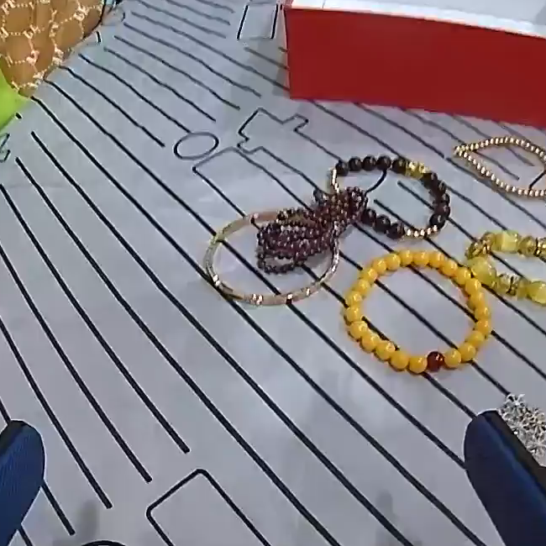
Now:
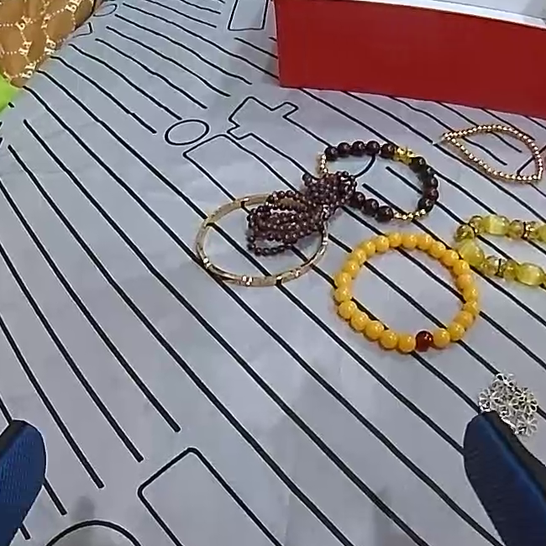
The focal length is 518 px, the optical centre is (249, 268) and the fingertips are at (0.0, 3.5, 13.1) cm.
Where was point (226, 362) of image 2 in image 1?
[236, 383]
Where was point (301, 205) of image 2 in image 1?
[312, 222]
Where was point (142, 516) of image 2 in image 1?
[151, 537]
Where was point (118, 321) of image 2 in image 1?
[126, 340]
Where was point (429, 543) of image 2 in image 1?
out of view
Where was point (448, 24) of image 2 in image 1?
[459, 35]
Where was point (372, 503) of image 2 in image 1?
[381, 526]
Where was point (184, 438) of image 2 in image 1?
[193, 460]
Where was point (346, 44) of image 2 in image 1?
[356, 56]
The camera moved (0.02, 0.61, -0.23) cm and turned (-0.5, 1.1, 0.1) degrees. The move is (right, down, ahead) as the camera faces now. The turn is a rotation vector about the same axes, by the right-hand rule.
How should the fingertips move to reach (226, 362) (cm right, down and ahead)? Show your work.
Same point in image 1: (236, 383)
Lens distortion: too large to triangulate
Estimated depth ≈ 20.8 cm
Right of the camera = (x - centre x) · depth / focal length = (226 - 249) · 20.8 / 518 = -0.9 cm
Down from the camera = (y - centre y) · depth / focal length = (362 - 268) · 20.8 / 518 = 3.8 cm
From the fingertips = (right, down, depth) - fingertips = (-0.9, 3.8, 20.8) - (0.0, 3.5, 13.1) = (-0.9, 0.3, 7.7) cm
Would the fingertips close on that exact spot? no
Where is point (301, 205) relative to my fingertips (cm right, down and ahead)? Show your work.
Same point in image 1: (312, 222)
Lens distortion: small
Without the rotation = (312, 222) rotated by (0.5, -1.1, -0.1) degrees = (302, 217)
Disparity in y = 217 - 205 = 12 px
Pixels from centre = 217 - 268 = -51 px
Depth = (focal length · move down - pixels from centre · move ahead) / disparity = (518 · 0.61 - (-51) · (-0.23)) / 12 = (315.98 - 11.73) / 12 = 304.25 / 12 = 25.4 cm
Right of the camera = (x - centre x) · depth / focal length = (301 - 249) · 25.4 / 518 = 2.5 cm
Down from the camera = (y - centre y) · depth / focal length = (205 - 268) · 25.4 / 518 = -3.1 cm
From the fingertips = (right, down, depth) - fingertips = (2.5, -3.1, 25.4) - (0.0, 3.5, 13.1) = (2.5, -6.6, 12.3) cm
Would the fingertips close on that exact spot? no
